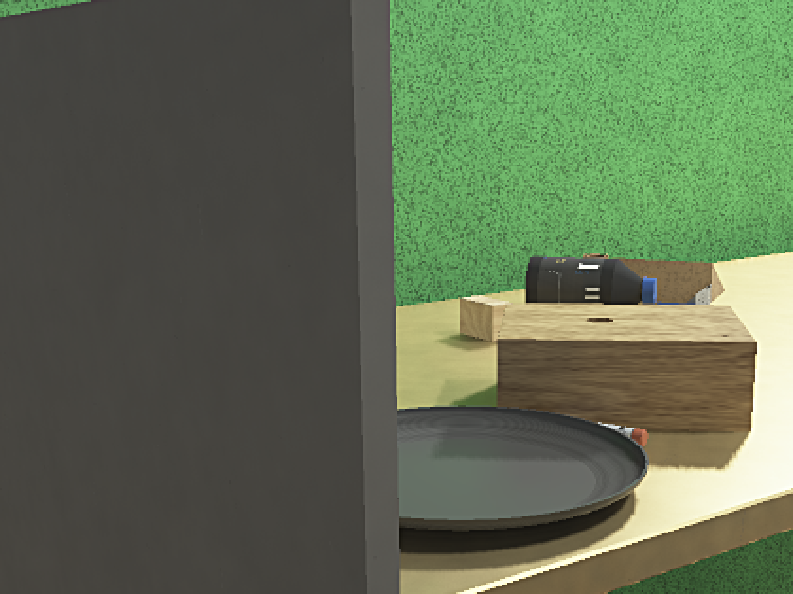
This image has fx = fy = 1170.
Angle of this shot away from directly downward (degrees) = 80
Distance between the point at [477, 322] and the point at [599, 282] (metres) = 0.163
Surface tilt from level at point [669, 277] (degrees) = 90
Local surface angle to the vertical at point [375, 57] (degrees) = 0
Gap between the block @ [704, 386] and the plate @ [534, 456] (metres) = 0.011
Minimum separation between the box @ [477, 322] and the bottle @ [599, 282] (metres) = 0.080
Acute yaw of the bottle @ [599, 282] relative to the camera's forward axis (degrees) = 70
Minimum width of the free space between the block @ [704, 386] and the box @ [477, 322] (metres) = 0.163
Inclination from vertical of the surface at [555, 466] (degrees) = 90
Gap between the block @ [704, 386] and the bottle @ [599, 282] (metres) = 0.269
